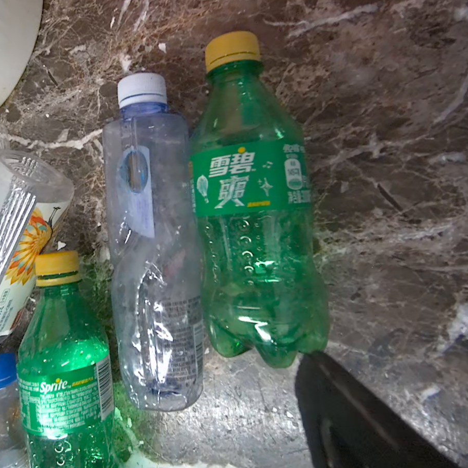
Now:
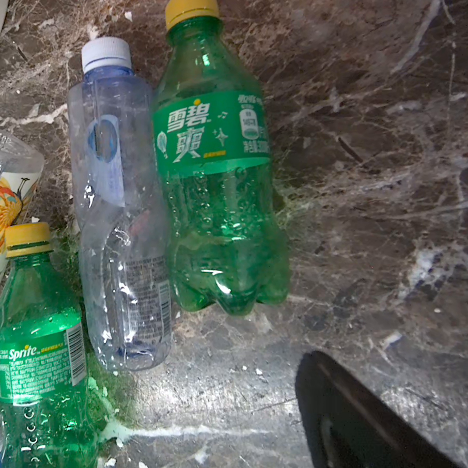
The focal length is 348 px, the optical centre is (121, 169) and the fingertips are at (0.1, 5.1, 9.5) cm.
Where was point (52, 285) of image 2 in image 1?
[82, 316]
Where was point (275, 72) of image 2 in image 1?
[313, 114]
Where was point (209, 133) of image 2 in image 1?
[254, 183]
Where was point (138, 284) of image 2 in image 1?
[174, 326]
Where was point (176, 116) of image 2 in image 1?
[219, 162]
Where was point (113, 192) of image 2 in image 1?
[143, 223]
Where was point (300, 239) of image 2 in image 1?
[336, 284]
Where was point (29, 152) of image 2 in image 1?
[59, 178]
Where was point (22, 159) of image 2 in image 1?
[55, 188]
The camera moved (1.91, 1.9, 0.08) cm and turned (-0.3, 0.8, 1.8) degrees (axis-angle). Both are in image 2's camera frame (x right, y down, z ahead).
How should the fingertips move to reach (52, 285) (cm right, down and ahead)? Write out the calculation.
In image 1: (82, 316)
Lens distortion: small
With the camera's turn undone = (82, 316) rotated by (0.3, -0.8, -1.8) degrees = (82, 315)
Disparity in x = 82 - 52 = 30 px
Pixels from centre = 82 - 121 = -39 px
Depth = (focal length · move right - pixels from centre · move ahead) / disparity = (348 · 1.91 - (-39) · 0.08) / 30 = (664.68 - (-3.12)) / 30 = 667.8 / 30 = 22.3 cm
Right of the camera ≈ -4.4 cm
Down from the camera ≈ 6.9 cm
From the fingertips = (right, down, depth) - fingertips = (-4.4, 6.9, 22.3) - (0.1, 5.1, 9.5) = (-4.5, 1.8, 12.8) cm
Is that point where the fingertips would close? no
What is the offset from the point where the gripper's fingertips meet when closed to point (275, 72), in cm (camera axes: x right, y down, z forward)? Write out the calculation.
In image 1: (313, 114)
Lens distortion: small, but non-square pixels can throw off triangulation
Depth by eye ≈ 21.4 cm
Right of the camera ≈ 9.5 cm
Down from the camera ≈ -5.6 cm
From the fingertips = (right, down, depth) - fingertips = (9.5, -5.6, 21.4) - (0.1, 5.1, 9.5) = (9.4, -10.7, 11.9) cm
Is that point where the fingertips would close? no
